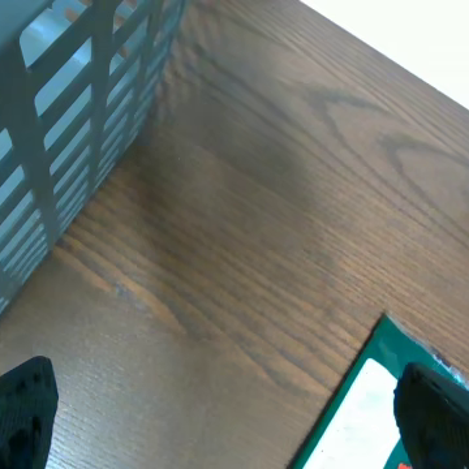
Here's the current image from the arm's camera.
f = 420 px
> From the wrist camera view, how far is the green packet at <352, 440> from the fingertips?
~27.5 cm
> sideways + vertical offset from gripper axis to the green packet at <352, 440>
right: 9.9 cm; down: 21.0 cm
